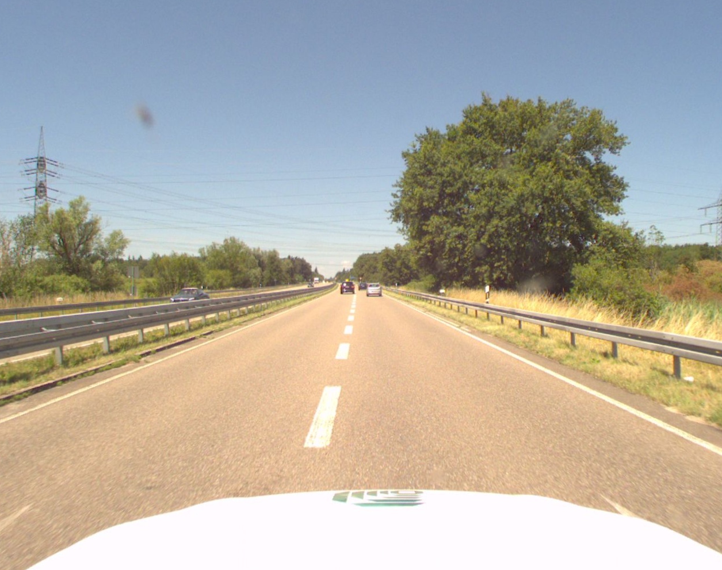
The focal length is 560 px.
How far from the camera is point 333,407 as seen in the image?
6920 mm

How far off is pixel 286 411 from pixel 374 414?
1.09 m

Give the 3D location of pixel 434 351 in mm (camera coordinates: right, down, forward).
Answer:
(1629, 1439, 12328)

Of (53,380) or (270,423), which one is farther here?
(53,380)

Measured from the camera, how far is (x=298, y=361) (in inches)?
434

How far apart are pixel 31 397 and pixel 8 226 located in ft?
149

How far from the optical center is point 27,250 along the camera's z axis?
4561cm

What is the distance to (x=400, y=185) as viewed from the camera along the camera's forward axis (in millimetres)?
52691

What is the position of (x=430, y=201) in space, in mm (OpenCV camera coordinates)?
(5351, -6394, 42842)

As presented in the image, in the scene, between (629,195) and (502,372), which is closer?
(502,372)

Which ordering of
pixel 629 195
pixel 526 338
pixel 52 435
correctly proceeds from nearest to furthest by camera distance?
pixel 52 435 → pixel 526 338 → pixel 629 195

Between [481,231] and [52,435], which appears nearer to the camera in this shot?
[52,435]

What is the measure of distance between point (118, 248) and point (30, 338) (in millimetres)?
57377

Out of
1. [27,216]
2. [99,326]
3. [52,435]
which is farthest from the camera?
[27,216]

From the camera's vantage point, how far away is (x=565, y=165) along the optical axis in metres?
35.9

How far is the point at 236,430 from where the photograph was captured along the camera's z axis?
19.6 feet

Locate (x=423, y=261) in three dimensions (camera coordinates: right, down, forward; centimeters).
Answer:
(512, -192, 4547)

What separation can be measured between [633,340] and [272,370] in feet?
20.1

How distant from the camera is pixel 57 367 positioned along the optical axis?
9.96 m

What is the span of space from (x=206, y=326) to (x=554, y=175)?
24734mm

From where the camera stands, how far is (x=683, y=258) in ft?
142

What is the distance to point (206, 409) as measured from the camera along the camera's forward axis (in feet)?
22.3

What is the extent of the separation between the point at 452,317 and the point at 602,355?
12728 millimetres
